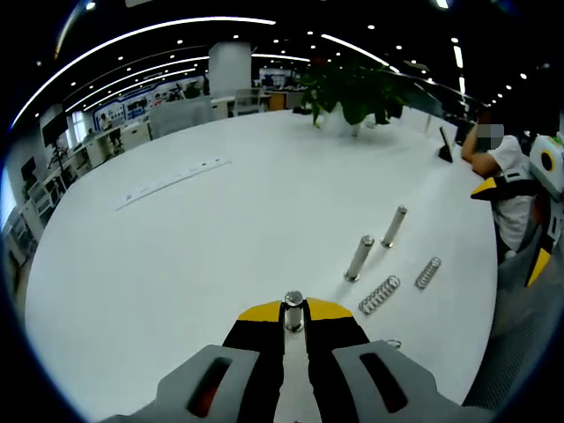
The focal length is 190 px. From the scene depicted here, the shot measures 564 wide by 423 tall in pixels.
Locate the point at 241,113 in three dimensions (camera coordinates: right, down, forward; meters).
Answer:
(-0.763, -1.611, 2.615)

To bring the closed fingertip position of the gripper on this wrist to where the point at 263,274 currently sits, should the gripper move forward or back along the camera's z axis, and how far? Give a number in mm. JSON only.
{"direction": "forward", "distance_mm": 75}

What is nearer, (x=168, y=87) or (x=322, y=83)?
(x=322, y=83)

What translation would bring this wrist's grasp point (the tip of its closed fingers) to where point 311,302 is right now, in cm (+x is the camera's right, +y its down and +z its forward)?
(0.9, -0.8, -1.7)

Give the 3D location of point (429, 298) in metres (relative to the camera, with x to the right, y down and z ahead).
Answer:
(0.162, 0.097, 0.155)

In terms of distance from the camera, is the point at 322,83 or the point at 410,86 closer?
the point at 322,83

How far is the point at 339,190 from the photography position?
12.70 inches

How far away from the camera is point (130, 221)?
24.5 cm

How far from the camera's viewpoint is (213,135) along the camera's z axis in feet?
2.032

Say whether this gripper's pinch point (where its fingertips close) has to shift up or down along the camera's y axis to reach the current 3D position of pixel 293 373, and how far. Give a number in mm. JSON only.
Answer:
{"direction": "down", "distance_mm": 71}

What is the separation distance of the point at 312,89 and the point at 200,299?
69.1 cm

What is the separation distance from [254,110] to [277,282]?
3208mm

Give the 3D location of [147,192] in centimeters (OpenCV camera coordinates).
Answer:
(-30.4, -4.6, 31.5)

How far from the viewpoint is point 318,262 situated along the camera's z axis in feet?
0.671

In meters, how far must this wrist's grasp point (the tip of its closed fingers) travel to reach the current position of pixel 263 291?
0.069

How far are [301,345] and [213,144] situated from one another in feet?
1.896

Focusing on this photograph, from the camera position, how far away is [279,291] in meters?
0.176

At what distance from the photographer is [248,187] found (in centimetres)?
32.5

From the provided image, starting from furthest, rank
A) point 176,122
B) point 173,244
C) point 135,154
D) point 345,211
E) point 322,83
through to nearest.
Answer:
point 176,122 → point 135,154 → point 322,83 → point 345,211 → point 173,244

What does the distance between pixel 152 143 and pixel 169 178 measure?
1.728 ft

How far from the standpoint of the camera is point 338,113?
0.547 meters

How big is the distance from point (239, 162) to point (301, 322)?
363 mm

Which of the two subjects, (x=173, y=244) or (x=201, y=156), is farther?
(x=201, y=156)

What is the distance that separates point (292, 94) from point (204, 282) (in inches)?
198.25

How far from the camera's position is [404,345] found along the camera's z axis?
0.120 m

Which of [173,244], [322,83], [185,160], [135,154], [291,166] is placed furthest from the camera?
[135,154]

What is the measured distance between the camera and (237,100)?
95.46 inches
